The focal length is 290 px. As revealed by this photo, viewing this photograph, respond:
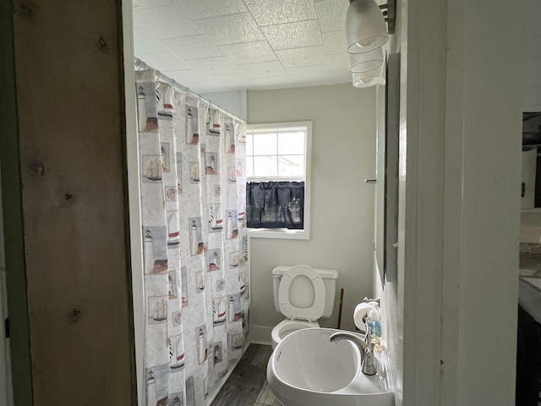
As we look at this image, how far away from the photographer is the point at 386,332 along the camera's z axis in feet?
3.50

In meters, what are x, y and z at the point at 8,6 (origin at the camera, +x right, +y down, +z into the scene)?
(-0.54, -0.40, 0.59)

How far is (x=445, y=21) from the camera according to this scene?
1.47 ft

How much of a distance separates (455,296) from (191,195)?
150 centimetres

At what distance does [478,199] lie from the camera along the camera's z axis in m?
0.45

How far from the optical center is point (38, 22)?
0.66 metres

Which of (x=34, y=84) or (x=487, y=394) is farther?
(x=34, y=84)

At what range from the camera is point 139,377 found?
1.05 metres

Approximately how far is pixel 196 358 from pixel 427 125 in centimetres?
189

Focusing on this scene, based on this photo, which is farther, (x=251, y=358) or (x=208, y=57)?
(x=251, y=358)

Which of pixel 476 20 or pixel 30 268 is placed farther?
pixel 30 268

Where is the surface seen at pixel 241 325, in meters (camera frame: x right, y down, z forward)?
(-0.25, 1.04, 2.44)

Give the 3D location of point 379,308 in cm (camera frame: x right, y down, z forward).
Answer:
(54, 52, 142)

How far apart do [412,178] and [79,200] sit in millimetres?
809

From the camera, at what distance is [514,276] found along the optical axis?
444 mm

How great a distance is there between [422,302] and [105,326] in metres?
0.87

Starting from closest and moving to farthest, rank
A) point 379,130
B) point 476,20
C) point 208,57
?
point 476,20 → point 379,130 → point 208,57

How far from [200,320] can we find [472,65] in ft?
6.14

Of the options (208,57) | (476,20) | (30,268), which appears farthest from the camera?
(208,57)

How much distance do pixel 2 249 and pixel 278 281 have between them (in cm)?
208

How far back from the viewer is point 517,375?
2.44ft

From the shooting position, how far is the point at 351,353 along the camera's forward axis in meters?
1.27

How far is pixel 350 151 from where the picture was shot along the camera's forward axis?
2.45 m
